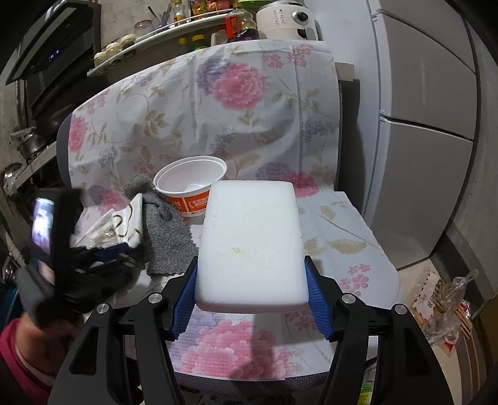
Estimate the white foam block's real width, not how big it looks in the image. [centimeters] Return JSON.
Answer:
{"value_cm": 6.4}
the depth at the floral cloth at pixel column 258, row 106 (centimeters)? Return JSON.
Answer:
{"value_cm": 34.1}
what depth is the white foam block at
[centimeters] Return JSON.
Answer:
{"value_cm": 11.2}
